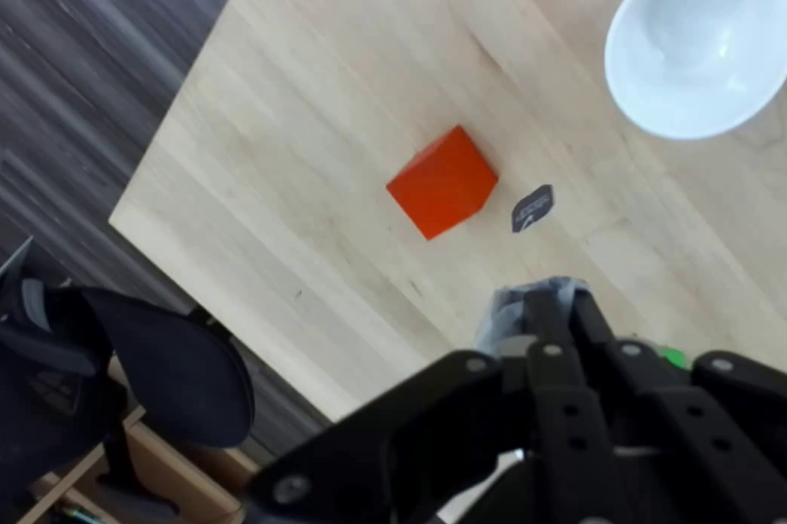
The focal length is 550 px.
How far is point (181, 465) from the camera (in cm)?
226.9
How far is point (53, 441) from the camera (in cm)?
163.4
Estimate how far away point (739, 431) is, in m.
0.093
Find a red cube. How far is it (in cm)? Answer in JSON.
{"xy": [443, 184], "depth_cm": 36.9}
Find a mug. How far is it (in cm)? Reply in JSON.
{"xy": [700, 68], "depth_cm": 25.3}
